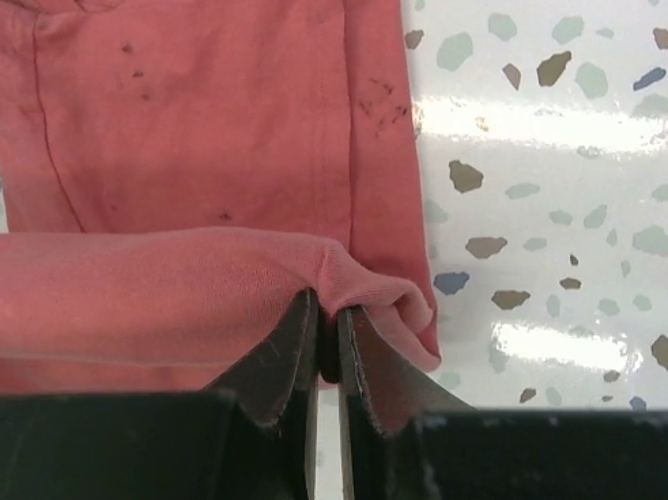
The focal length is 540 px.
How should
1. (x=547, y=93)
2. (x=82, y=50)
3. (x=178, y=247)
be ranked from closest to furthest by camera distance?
1. (x=178, y=247)
2. (x=547, y=93)
3. (x=82, y=50)

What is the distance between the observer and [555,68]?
266 mm

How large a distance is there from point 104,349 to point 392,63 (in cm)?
19.7

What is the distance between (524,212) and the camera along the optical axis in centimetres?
27.7

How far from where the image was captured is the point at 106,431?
0.033 meters

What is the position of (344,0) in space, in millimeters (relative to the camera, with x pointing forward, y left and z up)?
(276, -6, 130)

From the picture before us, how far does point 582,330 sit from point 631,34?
15.1 centimetres

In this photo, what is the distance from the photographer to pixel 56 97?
0.304 m

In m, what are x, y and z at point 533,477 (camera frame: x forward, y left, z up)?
(0.031, -0.012, -0.013)

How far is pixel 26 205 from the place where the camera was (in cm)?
31.0

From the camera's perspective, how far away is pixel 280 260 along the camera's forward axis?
0.478 ft

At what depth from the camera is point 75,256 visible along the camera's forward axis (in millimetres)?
174

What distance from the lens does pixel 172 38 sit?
0.970 ft

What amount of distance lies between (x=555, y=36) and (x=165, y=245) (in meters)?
0.218

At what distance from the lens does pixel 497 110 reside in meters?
0.274

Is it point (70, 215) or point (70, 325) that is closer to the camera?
point (70, 325)

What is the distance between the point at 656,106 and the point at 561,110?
0.148 ft

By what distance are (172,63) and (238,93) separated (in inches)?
1.69

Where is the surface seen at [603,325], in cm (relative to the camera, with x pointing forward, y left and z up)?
(27.8, -14.0, -3.9)

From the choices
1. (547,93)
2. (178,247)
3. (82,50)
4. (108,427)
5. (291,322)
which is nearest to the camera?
(108,427)

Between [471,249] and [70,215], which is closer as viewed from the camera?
[471,249]

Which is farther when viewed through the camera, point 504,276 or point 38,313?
point 504,276

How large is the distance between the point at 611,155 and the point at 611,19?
0.066 m
